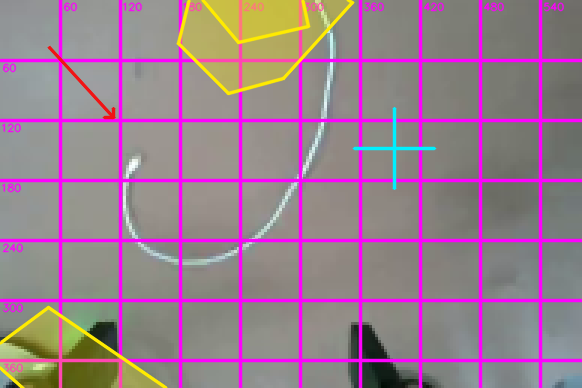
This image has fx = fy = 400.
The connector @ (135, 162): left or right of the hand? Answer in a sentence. Aligning the TCP with the connector @ (135, 162) requires a shift to the left.
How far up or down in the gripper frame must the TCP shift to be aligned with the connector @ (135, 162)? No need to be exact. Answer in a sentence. For the arm to point straight at the connector @ (135, 162), its up/down shift in the gripper's own frame is 0.06 m up.
